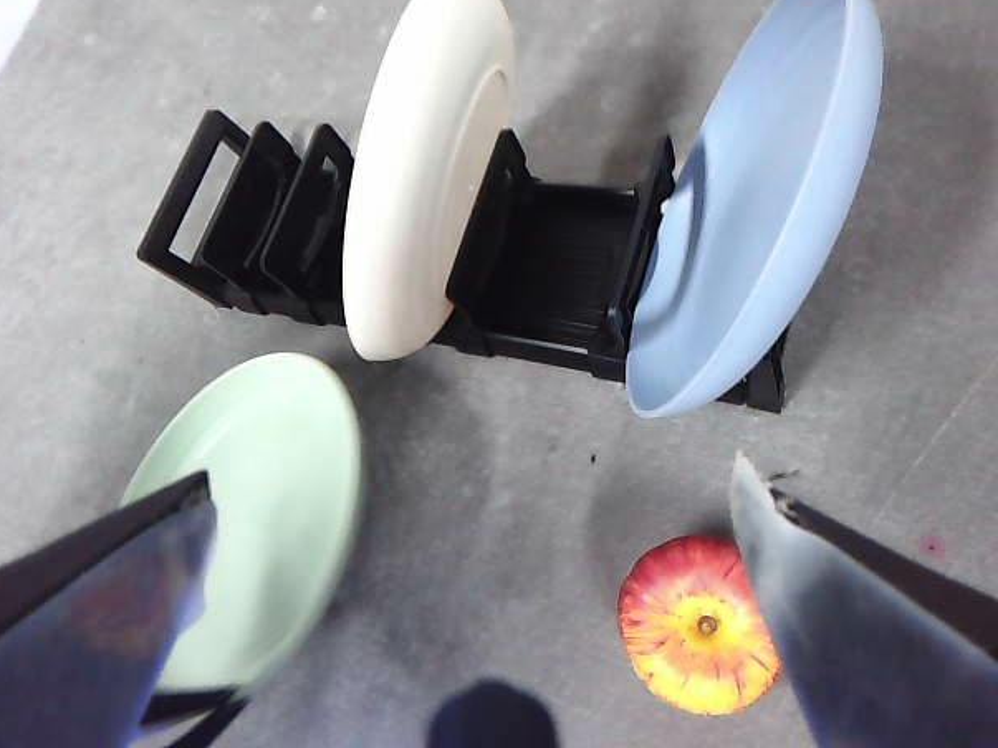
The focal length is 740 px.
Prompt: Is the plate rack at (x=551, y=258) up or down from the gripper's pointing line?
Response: Down

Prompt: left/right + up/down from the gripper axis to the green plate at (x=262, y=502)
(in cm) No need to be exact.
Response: Left: 13 cm, then down: 18 cm

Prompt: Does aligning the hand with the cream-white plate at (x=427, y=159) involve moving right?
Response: No

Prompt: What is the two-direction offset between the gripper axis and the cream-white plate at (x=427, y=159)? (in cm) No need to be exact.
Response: Left: 2 cm, then up: 3 cm

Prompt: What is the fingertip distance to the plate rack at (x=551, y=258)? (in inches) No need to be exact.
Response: 13 in

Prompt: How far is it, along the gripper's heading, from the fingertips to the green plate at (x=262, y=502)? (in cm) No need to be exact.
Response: 27 cm

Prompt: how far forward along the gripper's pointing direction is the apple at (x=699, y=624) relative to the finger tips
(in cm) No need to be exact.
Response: 12 cm

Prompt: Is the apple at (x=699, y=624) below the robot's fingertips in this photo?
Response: Yes

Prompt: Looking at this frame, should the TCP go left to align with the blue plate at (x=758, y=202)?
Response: No

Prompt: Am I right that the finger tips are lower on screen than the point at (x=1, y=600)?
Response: No

